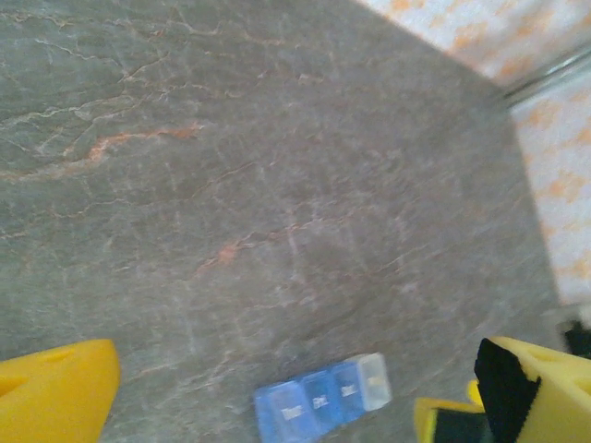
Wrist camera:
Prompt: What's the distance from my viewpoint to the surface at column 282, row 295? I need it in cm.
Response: about 29.4 centimeters

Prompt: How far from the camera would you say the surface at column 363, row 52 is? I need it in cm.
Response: about 45.1 centimeters

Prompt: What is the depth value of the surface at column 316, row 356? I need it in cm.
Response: about 29.6 centimeters

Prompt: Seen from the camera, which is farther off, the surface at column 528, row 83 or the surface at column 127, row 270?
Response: the surface at column 528, row 83

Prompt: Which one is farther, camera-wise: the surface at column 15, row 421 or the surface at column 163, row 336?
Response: the surface at column 163, row 336

